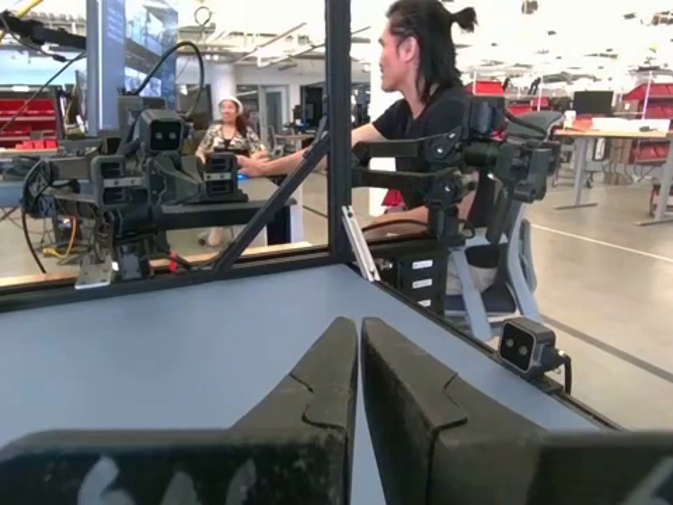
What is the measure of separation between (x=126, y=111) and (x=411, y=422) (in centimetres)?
65.3

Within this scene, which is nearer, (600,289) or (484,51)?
(600,289)

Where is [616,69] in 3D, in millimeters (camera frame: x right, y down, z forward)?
(2824, -1849, 4699)

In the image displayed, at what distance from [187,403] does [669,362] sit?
8.127 feet

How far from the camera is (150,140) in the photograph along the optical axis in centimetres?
56.6

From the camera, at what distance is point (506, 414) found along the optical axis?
6.3cm

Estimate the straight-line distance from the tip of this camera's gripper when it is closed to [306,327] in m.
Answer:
0.479

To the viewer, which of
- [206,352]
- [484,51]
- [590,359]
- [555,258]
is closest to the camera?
[206,352]

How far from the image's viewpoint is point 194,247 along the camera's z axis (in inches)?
41.85

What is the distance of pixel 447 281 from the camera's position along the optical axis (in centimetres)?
96.4

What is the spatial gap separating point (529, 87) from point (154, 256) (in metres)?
4.951

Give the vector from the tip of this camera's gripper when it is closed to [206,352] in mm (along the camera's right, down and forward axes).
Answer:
(-155, 95, 406)

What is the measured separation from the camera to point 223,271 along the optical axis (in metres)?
0.752

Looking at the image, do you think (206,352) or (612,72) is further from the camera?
(612,72)

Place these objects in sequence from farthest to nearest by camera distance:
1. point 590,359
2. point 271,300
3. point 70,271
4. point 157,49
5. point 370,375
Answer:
point 590,359 > point 157,49 > point 70,271 > point 271,300 > point 370,375

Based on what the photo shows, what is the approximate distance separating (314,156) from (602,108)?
507.0 cm

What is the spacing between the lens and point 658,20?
4469 mm

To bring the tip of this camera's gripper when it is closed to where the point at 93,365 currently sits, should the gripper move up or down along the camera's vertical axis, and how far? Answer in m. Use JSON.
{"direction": "down", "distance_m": 0.105}

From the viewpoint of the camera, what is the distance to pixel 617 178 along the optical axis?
5611 millimetres

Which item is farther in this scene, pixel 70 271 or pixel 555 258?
pixel 555 258

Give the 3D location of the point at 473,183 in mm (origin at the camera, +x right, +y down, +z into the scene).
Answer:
(264, -134, 893)

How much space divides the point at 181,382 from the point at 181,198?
224mm

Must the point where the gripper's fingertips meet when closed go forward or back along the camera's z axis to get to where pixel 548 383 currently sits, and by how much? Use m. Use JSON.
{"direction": "forward", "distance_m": 0.326}

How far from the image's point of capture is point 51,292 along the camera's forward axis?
26.37 inches

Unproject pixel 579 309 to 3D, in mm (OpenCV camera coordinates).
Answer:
(1453, 341, 2766)

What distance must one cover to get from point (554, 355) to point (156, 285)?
1.844 ft

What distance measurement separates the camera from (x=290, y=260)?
0.802m
